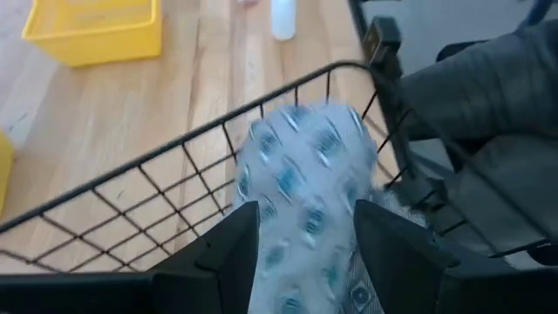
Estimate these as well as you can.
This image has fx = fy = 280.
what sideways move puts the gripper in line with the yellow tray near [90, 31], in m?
left: 0.233
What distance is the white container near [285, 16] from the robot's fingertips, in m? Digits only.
0.333
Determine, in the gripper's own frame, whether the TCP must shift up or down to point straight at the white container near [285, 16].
up
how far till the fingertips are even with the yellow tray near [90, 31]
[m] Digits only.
0.259
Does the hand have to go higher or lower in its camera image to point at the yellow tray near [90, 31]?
up
